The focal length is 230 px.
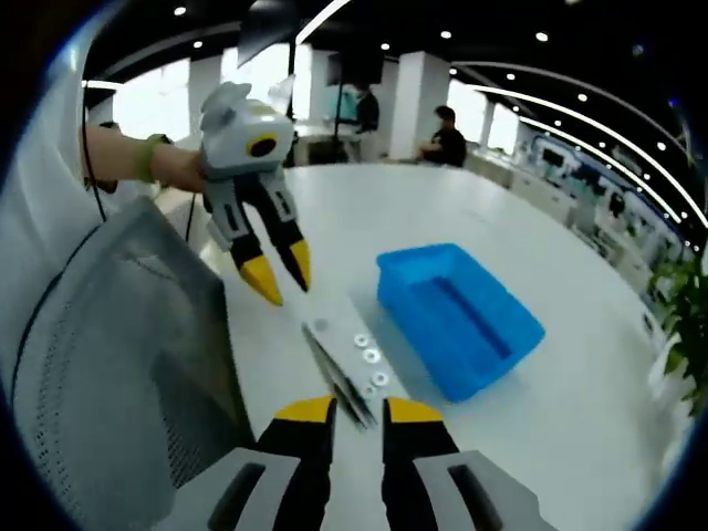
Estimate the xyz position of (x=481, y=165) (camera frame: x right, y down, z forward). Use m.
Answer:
(1.708, -1.605, 2.577)

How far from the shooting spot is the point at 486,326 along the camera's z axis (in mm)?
245

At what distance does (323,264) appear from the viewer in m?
0.315

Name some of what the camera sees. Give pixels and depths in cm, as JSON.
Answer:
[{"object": "washers", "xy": [372, 354], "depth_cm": 21.8}, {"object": "tweezers", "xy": [337, 375], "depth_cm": 19.5}]

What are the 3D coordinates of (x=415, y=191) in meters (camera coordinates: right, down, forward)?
(0.164, -0.255, 0.609)

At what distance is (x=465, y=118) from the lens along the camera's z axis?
3.682 m

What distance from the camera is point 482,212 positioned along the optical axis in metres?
0.560

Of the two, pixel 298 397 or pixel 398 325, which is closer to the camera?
pixel 298 397

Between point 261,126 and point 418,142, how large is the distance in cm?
379.9

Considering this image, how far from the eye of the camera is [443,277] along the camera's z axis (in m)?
0.306

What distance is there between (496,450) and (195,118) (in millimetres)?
4546

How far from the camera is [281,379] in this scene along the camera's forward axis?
0.613 feet

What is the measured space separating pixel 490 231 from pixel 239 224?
506 mm

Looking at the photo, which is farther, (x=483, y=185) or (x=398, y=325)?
(x=483, y=185)

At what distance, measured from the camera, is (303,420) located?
0.246 ft

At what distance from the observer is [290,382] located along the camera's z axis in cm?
18.6

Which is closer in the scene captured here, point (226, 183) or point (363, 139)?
point (226, 183)

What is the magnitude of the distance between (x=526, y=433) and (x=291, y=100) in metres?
1.101
